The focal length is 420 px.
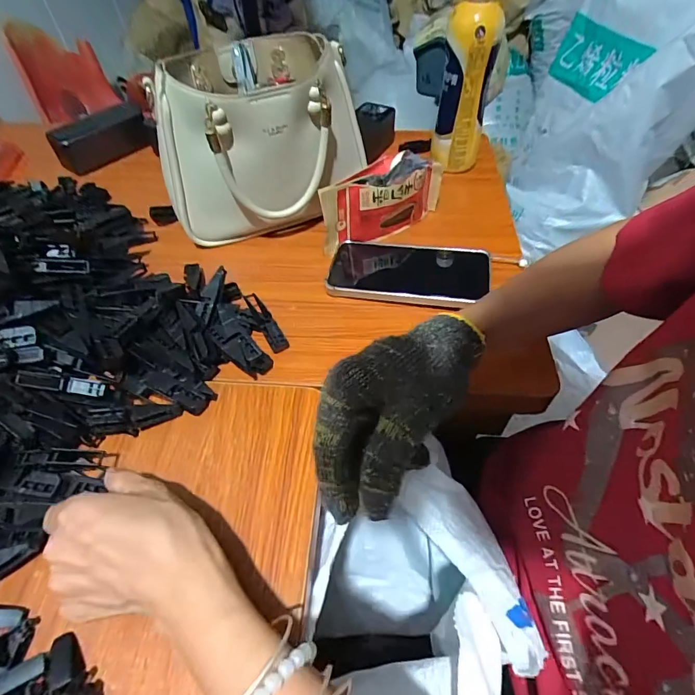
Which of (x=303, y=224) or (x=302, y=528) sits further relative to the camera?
(x=303, y=224)

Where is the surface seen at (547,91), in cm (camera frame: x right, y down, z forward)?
(48.2, -62.0, 100.7)

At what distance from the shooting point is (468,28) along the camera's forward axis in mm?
475

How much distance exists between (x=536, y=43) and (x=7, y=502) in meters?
1.892

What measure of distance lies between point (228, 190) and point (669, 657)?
488 mm

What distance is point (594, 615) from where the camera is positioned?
0.261 meters

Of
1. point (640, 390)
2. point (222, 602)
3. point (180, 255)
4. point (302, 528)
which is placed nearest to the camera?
point (222, 602)

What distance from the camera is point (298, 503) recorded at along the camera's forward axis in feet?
1.007

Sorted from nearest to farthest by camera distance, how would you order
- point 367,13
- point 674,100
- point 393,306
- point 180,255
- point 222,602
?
1. point 222,602
2. point 393,306
3. point 180,255
4. point 674,100
5. point 367,13

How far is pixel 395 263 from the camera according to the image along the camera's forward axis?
0.521 m

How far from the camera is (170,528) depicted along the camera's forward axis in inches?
9.53

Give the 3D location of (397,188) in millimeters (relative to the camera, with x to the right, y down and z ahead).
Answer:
(53, -170, 444)

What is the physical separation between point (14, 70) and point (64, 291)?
1.115 meters

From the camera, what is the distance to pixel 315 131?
43.0cm

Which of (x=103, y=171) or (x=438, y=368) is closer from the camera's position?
(x=438, y=368)

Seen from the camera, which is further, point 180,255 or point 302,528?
point 180,255

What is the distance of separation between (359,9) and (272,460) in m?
1.825

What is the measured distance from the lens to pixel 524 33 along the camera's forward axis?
1431mm

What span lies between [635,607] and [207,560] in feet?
0.809

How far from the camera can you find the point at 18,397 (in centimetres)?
31.2

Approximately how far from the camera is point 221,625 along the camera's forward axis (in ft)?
0.702

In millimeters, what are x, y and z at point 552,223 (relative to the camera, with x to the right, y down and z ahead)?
(470, -285, 956)

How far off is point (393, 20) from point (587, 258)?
1.716 m
